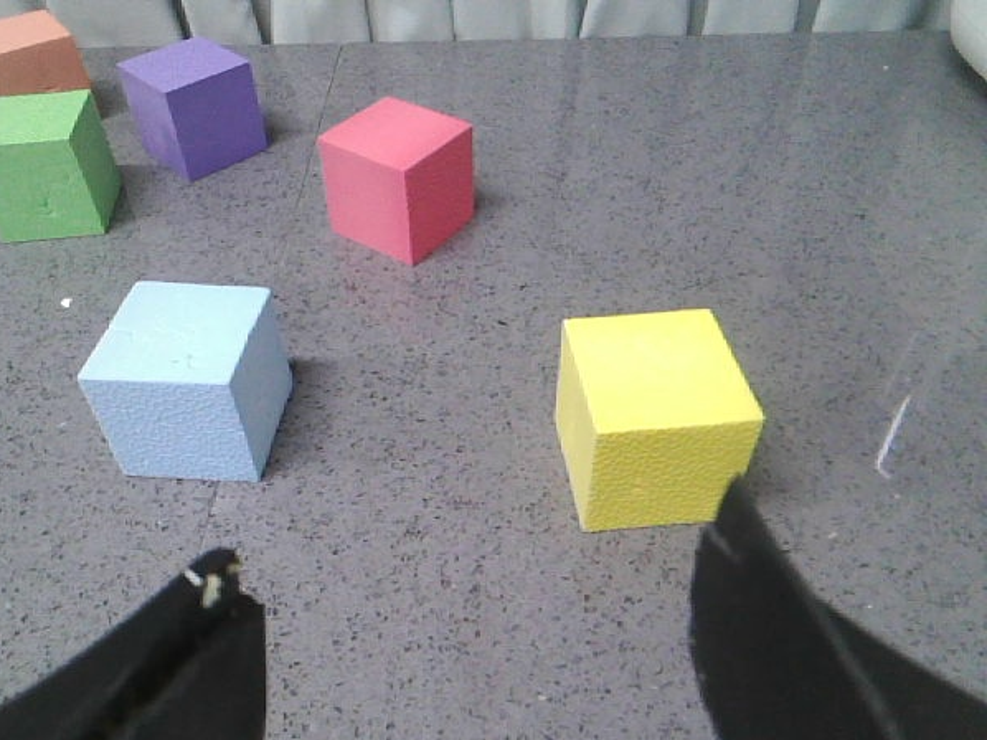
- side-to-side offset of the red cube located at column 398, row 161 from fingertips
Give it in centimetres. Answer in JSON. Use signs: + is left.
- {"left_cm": 3}
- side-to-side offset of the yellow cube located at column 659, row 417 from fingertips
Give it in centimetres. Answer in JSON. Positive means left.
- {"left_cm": -7}
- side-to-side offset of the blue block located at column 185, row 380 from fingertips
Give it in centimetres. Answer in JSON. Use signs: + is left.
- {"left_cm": 11}
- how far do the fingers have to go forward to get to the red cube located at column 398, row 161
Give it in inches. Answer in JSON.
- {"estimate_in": 13}
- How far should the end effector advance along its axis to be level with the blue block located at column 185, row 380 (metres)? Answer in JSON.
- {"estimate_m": 0.19}
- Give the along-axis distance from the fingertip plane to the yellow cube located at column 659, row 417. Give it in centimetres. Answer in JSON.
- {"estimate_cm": 16}
